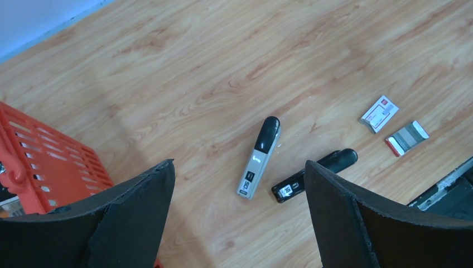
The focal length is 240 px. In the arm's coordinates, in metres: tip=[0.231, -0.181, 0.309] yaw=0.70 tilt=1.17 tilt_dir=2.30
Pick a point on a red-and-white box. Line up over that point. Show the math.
Red-and-white box: pixel (381, 111)
Spot straight below the gripper: (250, 189)
Error right in the image: about 0.247 m
Error up in the image: about 0.144 m
Image right, in the arm's axes = (cos(yaw), sin(yaw)) = (cos(0.70), sin(0.70)) = (0.765, 0.644)
Image up, in the arm's axes = (-sin(yaw), cos(yaw)) = (-0.644, 0.765)
Move = error right * image right + error up * image up = 0.247 * (0.765, 0.644) + 0.144 * (-0.644, 0.765) = (0.096, 0.269) m
Target = tip + move = (0.231, -0.181) + (0.096, 0.269) = (0.327, 0.088) m
Distance to move = sqrt(0.096^2 + 0.269^2) = 0.286 m
Lined up before the move (within 0.02 m)? 0.286 >= 0.02, so no
